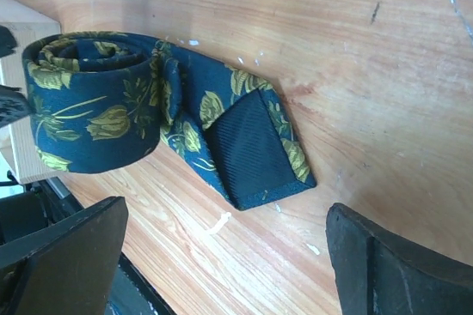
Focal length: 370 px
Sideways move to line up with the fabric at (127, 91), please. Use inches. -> left: 1.9
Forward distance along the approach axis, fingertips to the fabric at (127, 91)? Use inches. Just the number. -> 2.2
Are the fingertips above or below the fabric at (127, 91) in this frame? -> below
